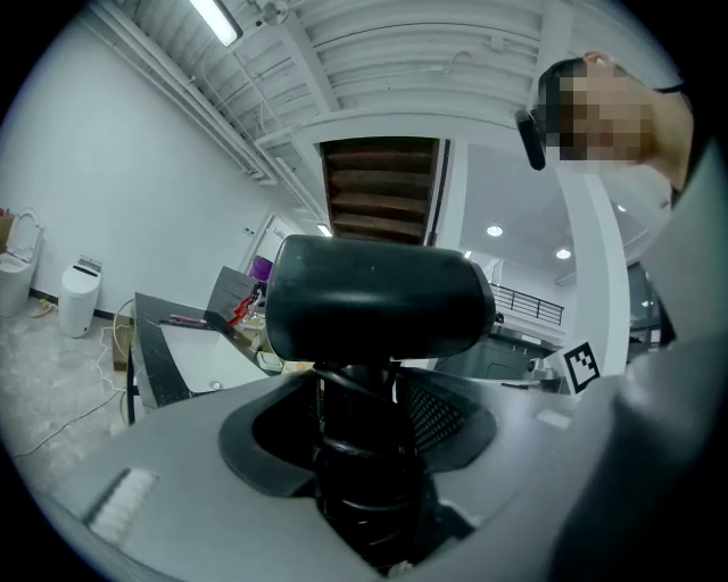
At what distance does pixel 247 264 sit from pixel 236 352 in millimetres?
2636

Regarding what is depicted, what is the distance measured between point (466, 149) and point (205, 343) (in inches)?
82.17

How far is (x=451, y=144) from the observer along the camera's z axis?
1.340 metres

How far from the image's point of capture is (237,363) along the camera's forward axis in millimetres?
577

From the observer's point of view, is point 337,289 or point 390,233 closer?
point 337,289

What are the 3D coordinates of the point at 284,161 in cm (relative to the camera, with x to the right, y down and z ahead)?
(-104.6, -175.1, 194.3)

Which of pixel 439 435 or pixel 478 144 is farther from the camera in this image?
pixel 478 144

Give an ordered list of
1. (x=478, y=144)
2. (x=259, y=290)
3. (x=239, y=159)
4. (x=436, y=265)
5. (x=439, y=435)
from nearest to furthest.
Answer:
(x=439, y=435), (x=436, y=265), (x=259, y=290), (x=478, y=144), (x=239, y=159)

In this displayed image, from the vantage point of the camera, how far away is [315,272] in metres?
0.089

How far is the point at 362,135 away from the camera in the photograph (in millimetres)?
1311

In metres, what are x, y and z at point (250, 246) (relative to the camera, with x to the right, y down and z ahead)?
(-1.919, -0.736, 2.659)

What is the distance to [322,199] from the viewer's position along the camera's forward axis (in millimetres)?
2828

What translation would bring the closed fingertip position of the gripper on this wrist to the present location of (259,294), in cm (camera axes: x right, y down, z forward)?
(-68.7, -0.6, 95.1)

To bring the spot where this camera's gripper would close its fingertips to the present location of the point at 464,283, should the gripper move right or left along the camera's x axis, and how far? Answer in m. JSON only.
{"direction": "right", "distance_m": 0.054}

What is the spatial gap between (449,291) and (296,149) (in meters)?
2.458

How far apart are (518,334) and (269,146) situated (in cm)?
298.0

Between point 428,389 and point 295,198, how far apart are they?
3.574 meters

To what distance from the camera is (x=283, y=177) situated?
218.5 cm

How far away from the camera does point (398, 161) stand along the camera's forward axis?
150.6cm

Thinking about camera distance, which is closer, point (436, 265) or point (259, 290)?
point (436, 265)

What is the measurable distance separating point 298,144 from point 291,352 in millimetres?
2386

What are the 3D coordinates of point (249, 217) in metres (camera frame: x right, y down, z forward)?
(-1.863, -1.187, 2.471)

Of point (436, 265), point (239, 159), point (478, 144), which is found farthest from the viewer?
point (239, 159)

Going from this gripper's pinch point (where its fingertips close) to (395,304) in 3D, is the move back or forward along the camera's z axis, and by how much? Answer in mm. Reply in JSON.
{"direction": "back", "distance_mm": 20}

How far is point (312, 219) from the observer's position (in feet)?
11.319

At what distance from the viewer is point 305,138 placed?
4.844ft

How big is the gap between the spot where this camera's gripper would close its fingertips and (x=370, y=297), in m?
0.053
